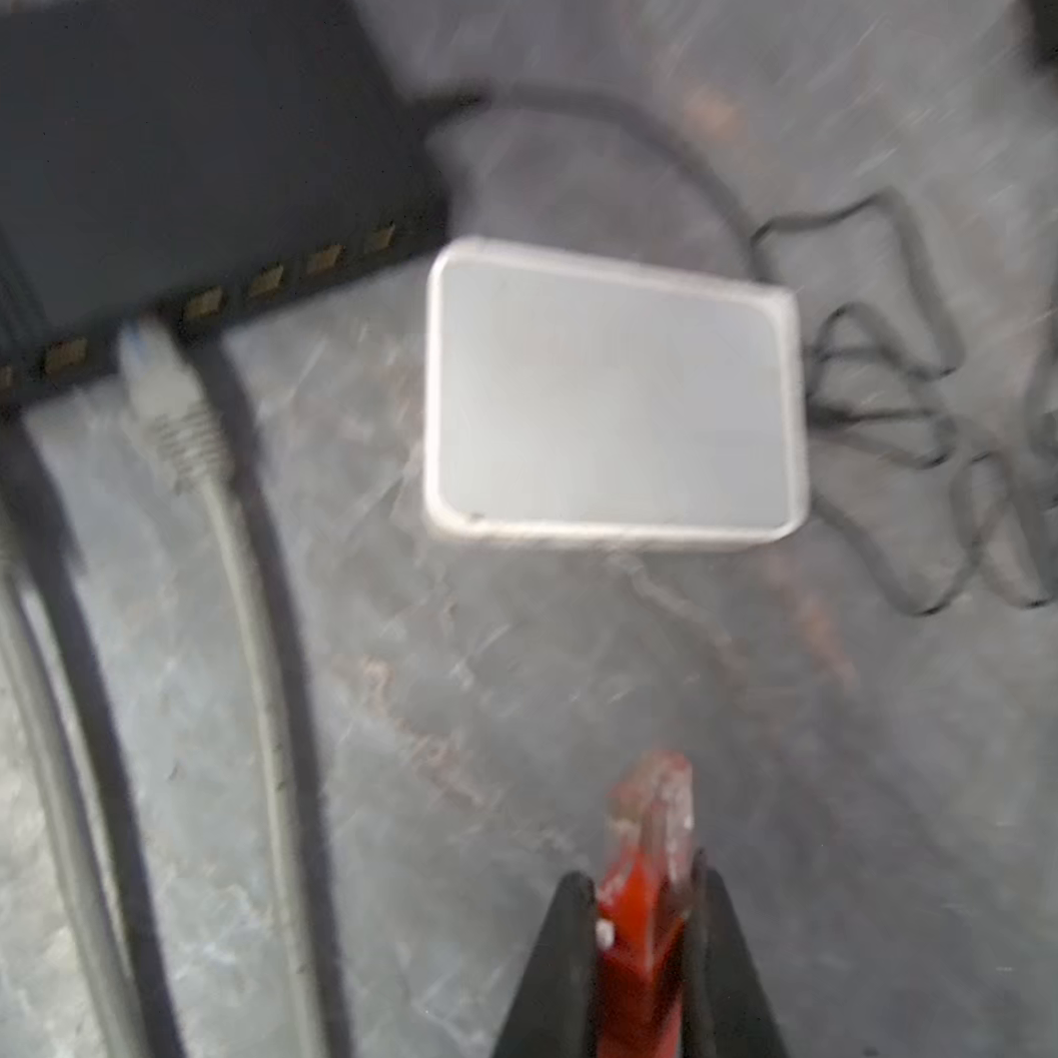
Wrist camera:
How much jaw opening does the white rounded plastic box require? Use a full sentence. The white rounded plastic box has a width of 2.9 inches.
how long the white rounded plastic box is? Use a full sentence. Taking its longest dimension, the white rounded plastic box measures about 4.2 inches.
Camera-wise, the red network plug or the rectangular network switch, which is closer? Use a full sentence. Of the red network plug and the rectangular network switch, nearest the camera position is the red network plug.
